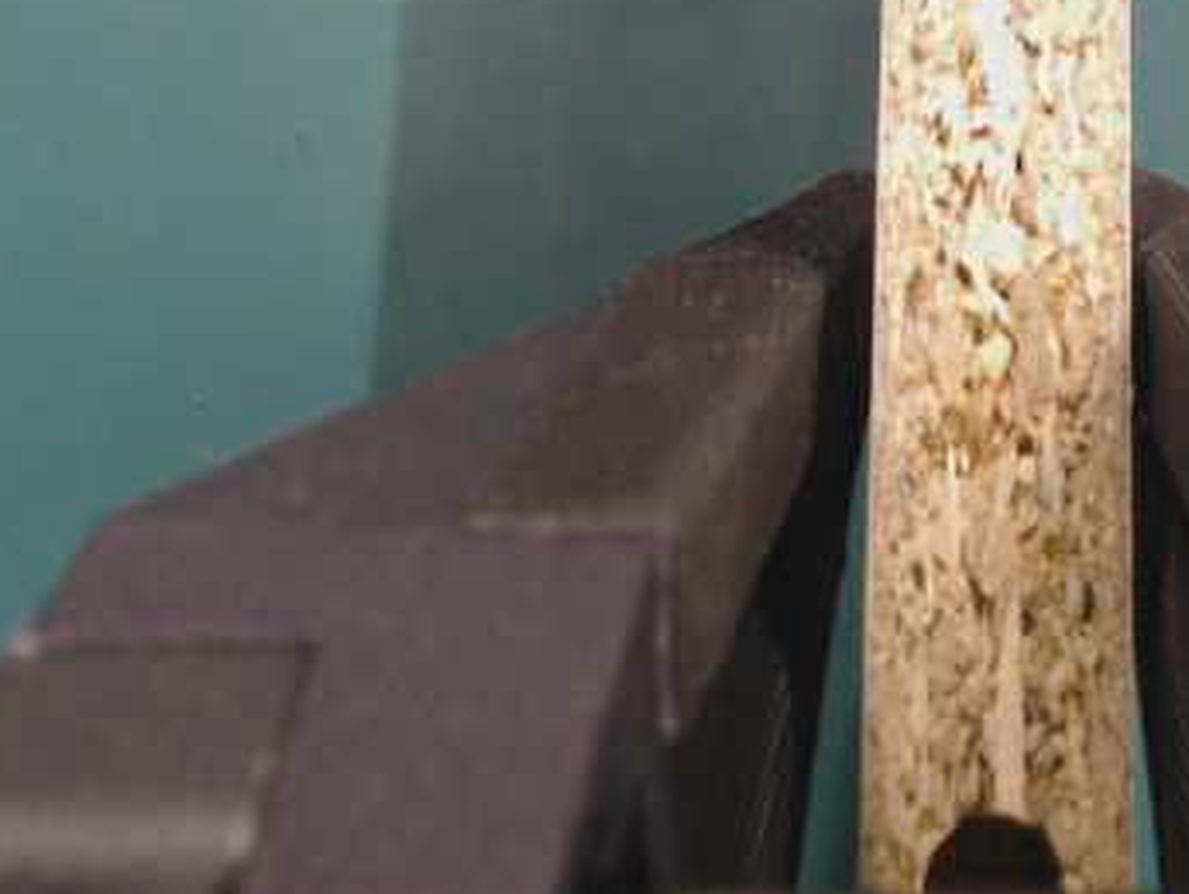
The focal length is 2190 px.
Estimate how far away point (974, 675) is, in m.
0.122
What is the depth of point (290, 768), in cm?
6.1
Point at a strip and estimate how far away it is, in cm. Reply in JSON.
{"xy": [1001, 204], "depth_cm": 12.9}
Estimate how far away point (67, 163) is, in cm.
17.9
